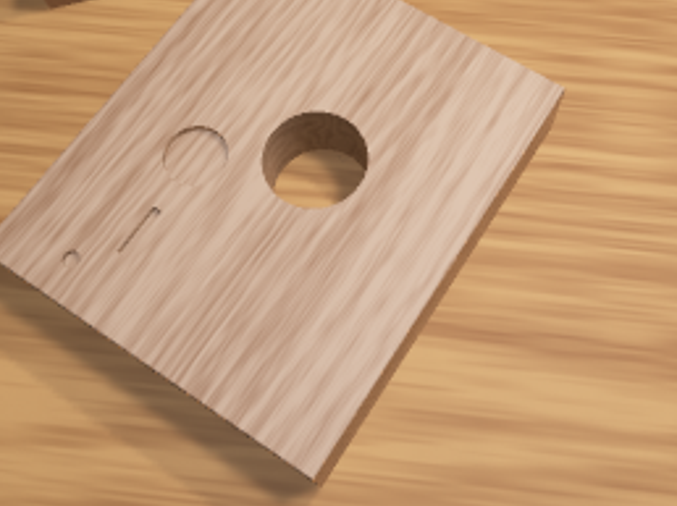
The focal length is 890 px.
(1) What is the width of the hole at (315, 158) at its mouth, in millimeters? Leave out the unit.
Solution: 45
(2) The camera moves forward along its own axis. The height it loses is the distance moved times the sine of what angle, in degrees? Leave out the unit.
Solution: 71
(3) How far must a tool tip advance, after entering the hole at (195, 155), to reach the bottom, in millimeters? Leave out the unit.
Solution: 4
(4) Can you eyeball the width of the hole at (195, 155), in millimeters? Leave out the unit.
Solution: 28
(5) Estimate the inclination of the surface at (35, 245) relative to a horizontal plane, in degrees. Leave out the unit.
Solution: 0
